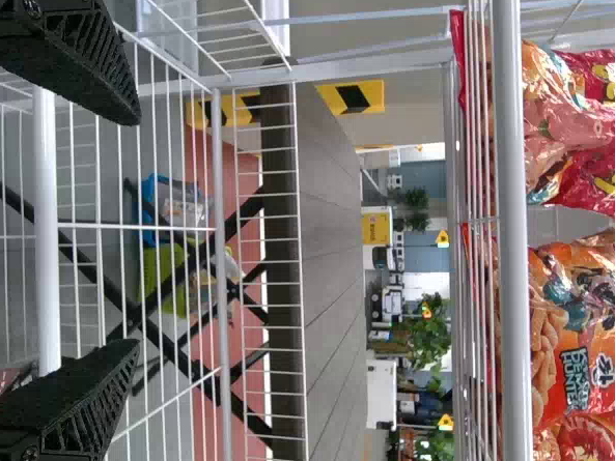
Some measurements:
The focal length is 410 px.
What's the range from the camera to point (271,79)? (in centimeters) The camera is 47 cm from point (271,79).
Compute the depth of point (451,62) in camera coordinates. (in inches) Its depth is about 17 in.
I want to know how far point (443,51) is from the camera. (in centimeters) Estimated at 44 cm.
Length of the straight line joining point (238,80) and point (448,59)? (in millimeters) Somewhere around 239 mm.
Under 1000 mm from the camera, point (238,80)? yes
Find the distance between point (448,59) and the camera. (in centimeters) Roughly 43 cm.
